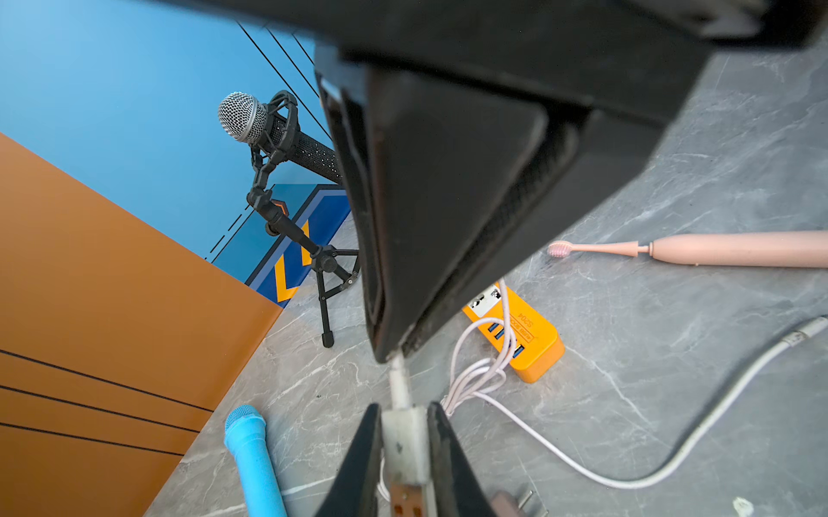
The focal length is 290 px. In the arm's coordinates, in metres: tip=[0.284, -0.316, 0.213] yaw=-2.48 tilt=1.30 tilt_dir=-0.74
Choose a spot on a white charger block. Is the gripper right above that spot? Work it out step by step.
White charger block: pixel (404, 442)
Going straight down, the gripper lands at: (405, 416)
Gap right in the picture ≈ 0.005 m
Gap up in the picture ≈ -0.009 m
Picture right, in the arm's axes = (cos(yaw), sin(yaw)) = (cos(-2.48), sin(-2.48)) = (-0.789, -0.614)
Picture up, in the arm's axes = (-sin(yaw), cos(yaw)) = (0.614, -0.789)
Move = gap right × picture right + gap up × picture up = 0.005 × (-0.789, -0.614) + (-0.009) × (0.614, -0.789) = (-0.009, 0.004) m
Goal = tip + move = (0.284, -0.316) + (-0.009, 0.004) = (0.275, -0.312) m
Distance to move = √((-0.009)² + 0.004²) = 0.010 m
Lined up (within 0.02 m)? 0.010 < 0.02, so yes
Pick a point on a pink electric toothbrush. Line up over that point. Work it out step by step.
Pink electric toothbrush: pixel (716, 248)
Going straight down, the gripper lands at: (405, 416)
Gap right in the picture ≈ 0.180 m
Gap up in the picture ≈ 0.131 m
Picture right, in the arm's axes = (cos(yaw), sin(yaw)) = (cos(-2.48), sin(-2.48)) = (-0.789, -0.614)
Picture up, in the arm's axes = (-sin(yaw), cos(yaw)) = (0.614, -0.789)
Move = gap right × picture right + gap up × picture up = 0.180 × (-0.789, -0.614) + 0.131 × (0.614, -0.789) = (-0.062, -0.214) m
Goal = tip + move = (0.284, -0.316) + (-0.062, -0.214) = (0.222, -0.530) m
Distance to move = √((-0.062)² + (-0.214)²) = 0.223 m
Already lined up (within 0.02 m)? 0.223 ≥ 0.02, so no
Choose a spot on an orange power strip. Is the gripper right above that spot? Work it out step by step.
Orange power strip: pixel (529, 330)
Going straight down, the gripper lands at: (405, 416)
Gap right in the picture ≈ 0.030 m
Gap up in the picture ≈ 0.103 m
Picture right, in the arm's axes = (cos(yaw), sin(yaw)) = (cos(-2.48), sin(-2.48)) = (-0.789, -0.614)
Picture up, in the arm's axes = (-sin(yaw), cos(yaw)) = (0.614, -0.789)
Move = gap right × picture right + gap up × picture up = 0.030 × (-0.789, -0.614) + 0.103 × (0.614, -0.789) = (0.040, -0.100) m
Goal = tip + move = (0.284, -0.316) + (0.040, -0.100) = (0.324, -0.416) m
Distance to move = √(0.040² + (-0.100)²) = 0.108 m
Lined up (within 0.02 m)? 0.108 ≥ 0.02, so no
